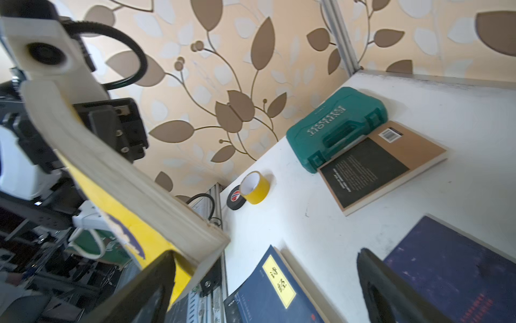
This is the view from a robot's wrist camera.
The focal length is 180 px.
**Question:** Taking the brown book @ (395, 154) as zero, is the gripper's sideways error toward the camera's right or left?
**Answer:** Left

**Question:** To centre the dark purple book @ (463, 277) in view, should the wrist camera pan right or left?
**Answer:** Right

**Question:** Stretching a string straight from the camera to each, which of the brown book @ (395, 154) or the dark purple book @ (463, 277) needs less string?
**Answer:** The dark purple book

